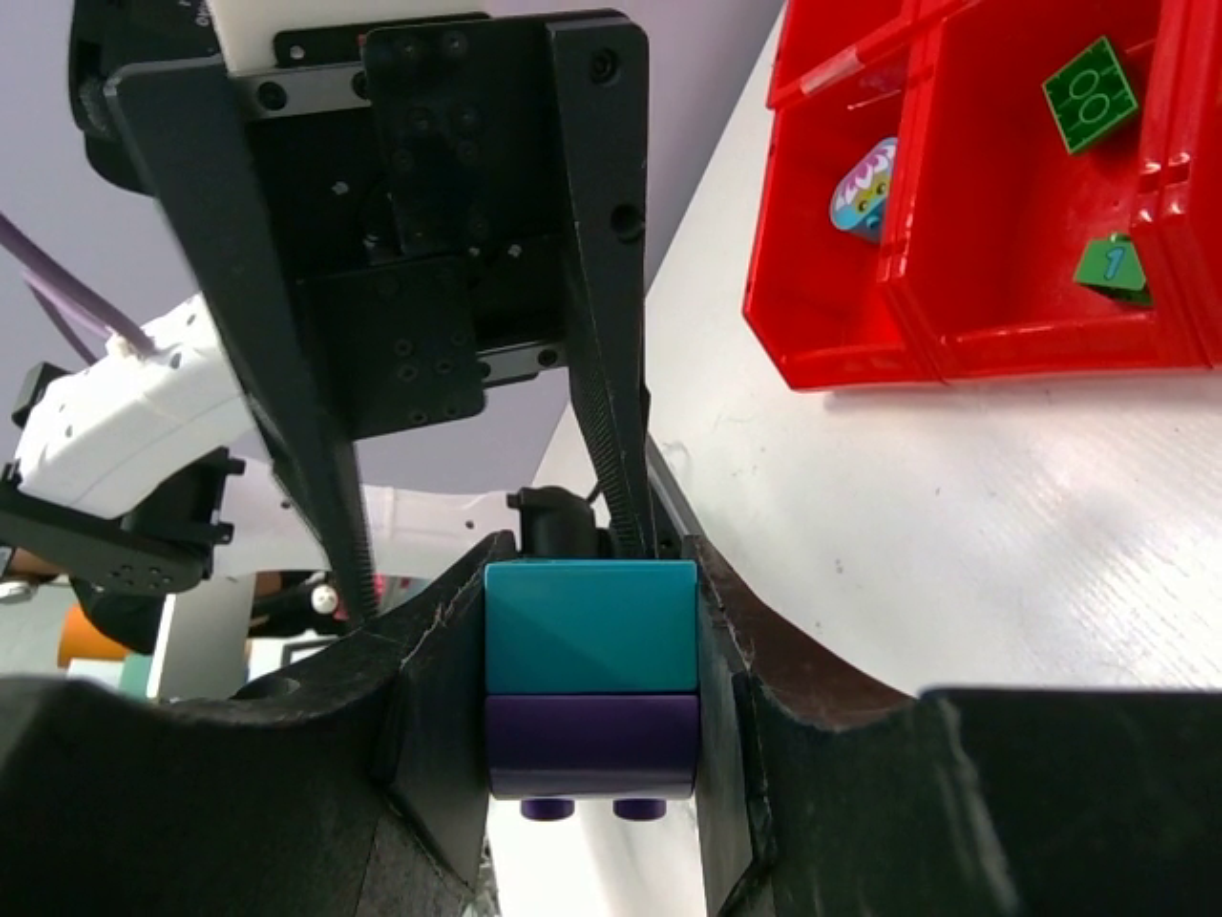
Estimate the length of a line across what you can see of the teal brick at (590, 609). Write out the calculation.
True size ≈ 2.0 cm
Edge pixels: (590, 560), (590, 692)
Size in the image = 692 - 560 = 132 px
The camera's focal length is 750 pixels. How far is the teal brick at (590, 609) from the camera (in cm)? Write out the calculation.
Depth = focal length · true size / size in the image = 750 · 2.0 / 132 = 11.4 cm
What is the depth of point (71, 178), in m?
0.603
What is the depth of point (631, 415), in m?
0.167
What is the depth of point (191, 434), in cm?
36.0
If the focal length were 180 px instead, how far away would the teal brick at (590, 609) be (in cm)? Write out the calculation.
Depth = focal length · true size / size in the image = 180 · 2.0 / 132 = 2.7 cm
